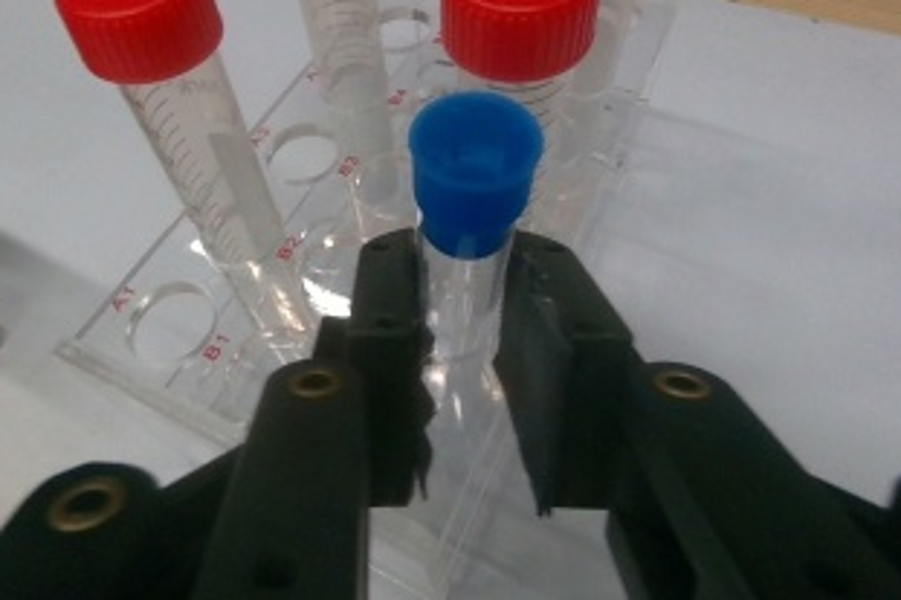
(1) To grasp the blue cap, what opening width is needed (m)?
Solution: 0.012
